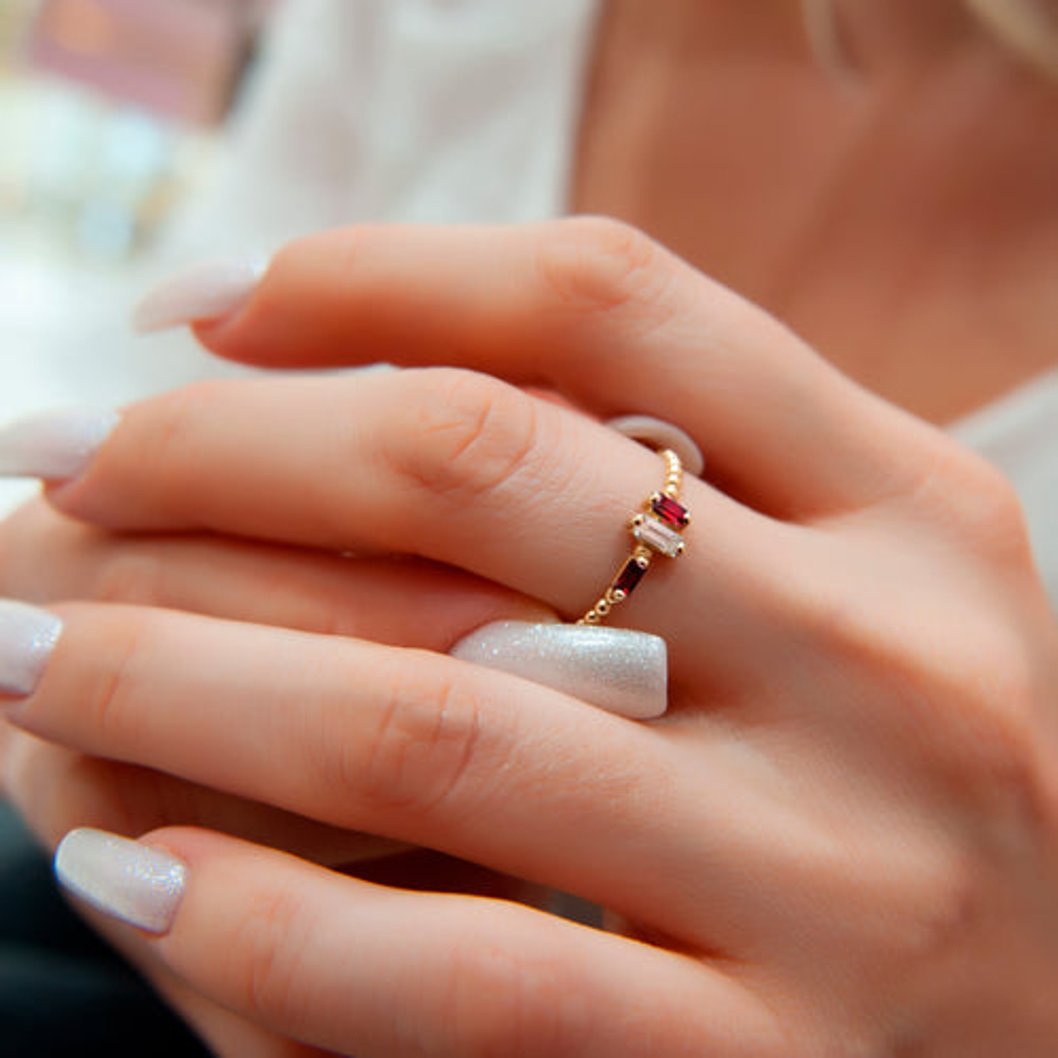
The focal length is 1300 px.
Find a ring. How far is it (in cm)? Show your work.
Location: (648, 538)
Opposite edges: (597, 623), (682, 464)
Span in the image = √((682 − 597)² + (623 − 464)²) = 180 px
Real span ≈ 1.6 cm
Depth = focal length × real span / span in the image = 1300 × 1.6 / 180 = 11.6 cm
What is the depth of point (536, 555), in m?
0.12
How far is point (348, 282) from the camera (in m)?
0.13
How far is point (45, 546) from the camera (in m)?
0.14
